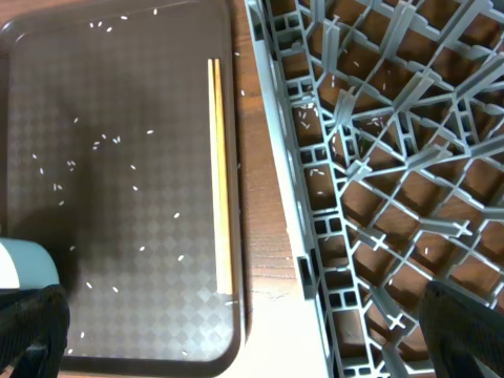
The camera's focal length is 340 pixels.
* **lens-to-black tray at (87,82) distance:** 38.9 cm
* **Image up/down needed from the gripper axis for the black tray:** up
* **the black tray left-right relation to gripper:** left
